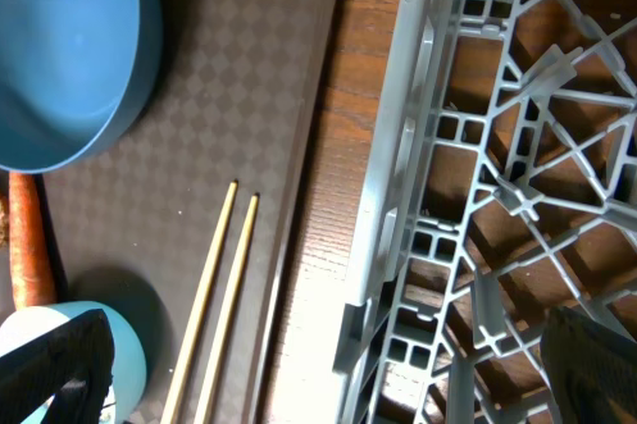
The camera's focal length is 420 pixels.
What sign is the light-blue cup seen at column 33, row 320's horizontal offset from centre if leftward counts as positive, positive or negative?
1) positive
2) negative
1)
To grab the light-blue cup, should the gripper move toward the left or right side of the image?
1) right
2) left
2)
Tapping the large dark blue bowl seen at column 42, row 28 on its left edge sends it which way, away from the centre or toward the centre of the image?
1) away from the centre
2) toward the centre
2)
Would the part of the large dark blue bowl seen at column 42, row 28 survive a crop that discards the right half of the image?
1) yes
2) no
1)
